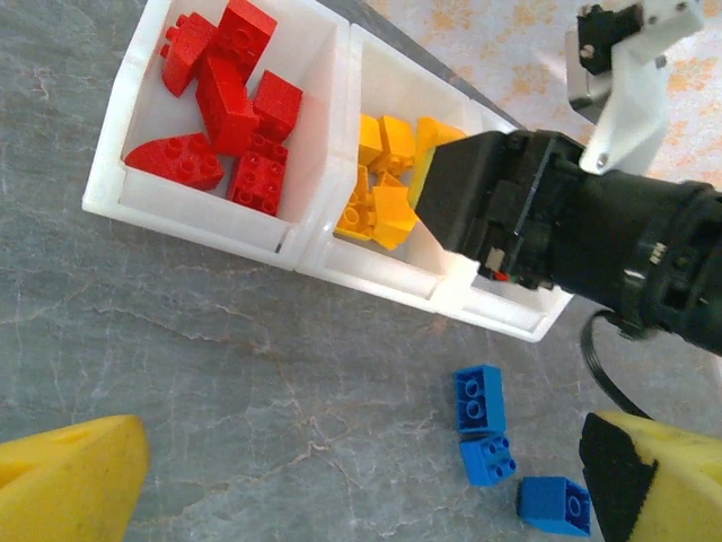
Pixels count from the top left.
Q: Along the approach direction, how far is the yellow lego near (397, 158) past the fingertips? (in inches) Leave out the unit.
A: 12.0
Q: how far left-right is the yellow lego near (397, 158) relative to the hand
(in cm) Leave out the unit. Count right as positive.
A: 2.9
